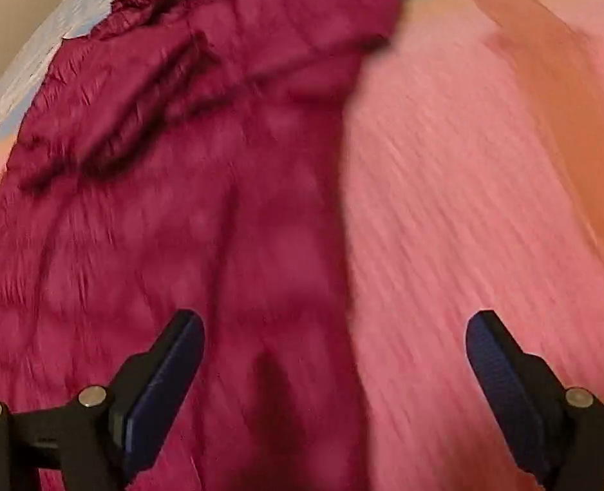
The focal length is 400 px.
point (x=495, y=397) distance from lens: 84 millimeters
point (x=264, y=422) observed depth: 139 millimeters
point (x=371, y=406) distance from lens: 136 millimeters
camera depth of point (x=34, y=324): 211 millimeters
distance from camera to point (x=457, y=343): 132 millimeters
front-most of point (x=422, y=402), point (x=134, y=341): Point (x=422, y=402)
